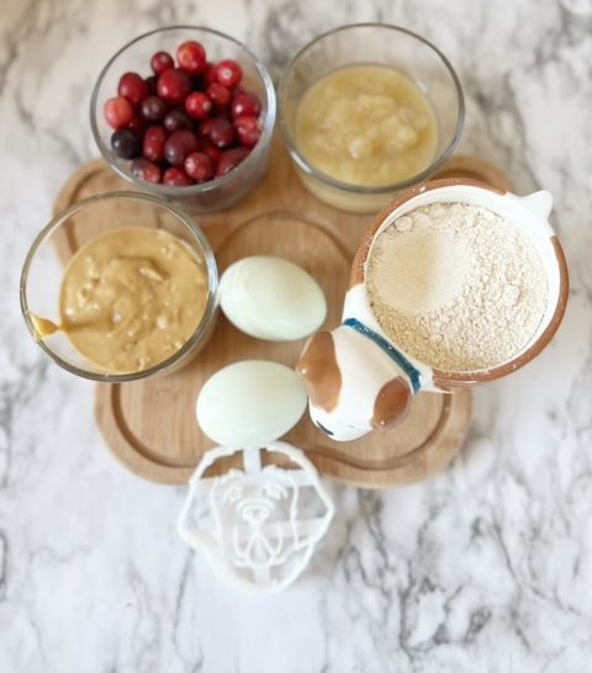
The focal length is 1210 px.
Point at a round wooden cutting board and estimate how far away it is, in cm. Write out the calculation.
Location: (326, 256)
Endpoints: (56, 208), (463, 441)
Size in pixels = √((463 - 56)² + (441 - 208)²) = 469 px
True size ≈ 24.1 cm
Distance = focal length × true size / size in pixels = 1210 × 24.1 / 469 = 62.2 cm
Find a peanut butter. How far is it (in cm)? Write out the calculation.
Location: (131, 298)
Endpoints: (41, 337), (200, 260)
Size in pixels = √((200 - 41)² + (337 - 260)²) = 177 px
True size ≈ 8.9 cm
Distance = focal length × true size / size in pixels = 1210 × 8.9 / 177 = 60.8 cm
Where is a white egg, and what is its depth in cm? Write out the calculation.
Location: (250, 403)
Endpoints: (197, 418), (305, 388)
Size in pixels = √((305 - 197)² + (418 - 388)²) = 112 px
True size ≈ 5.4 cm
Distance = focal length × true size / size in pixels = 1210 × 5.4 / 112 = 58.3 cm
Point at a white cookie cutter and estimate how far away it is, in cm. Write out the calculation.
Location: (257, 518)
Endpoints: (179, 531), (332, 504)
Size in pixels = √((332 - 179)² + (531 - 504)²) = 155 px
True size ≈ 8.0 cm
Distance = focal length × true size / size in pixels = 1210 × 8.0 / 155 = 62.5 cm
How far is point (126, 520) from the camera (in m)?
0.633
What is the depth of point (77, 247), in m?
0.635
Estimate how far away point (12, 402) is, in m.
0.644
